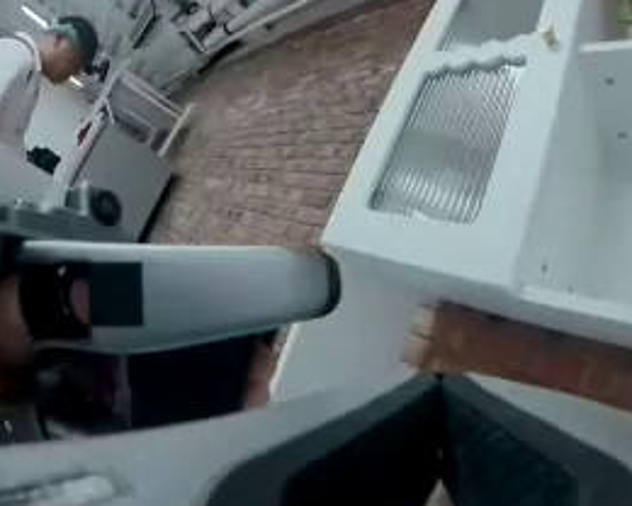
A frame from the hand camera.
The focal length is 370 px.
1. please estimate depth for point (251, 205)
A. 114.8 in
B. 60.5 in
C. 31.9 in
B
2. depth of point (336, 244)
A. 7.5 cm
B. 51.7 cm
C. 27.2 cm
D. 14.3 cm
B
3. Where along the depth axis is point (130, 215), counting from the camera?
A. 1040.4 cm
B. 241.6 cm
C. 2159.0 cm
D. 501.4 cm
B
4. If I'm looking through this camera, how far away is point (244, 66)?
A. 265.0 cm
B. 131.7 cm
A
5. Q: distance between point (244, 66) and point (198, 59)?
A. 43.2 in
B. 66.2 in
A
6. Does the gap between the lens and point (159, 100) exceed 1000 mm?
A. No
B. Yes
B
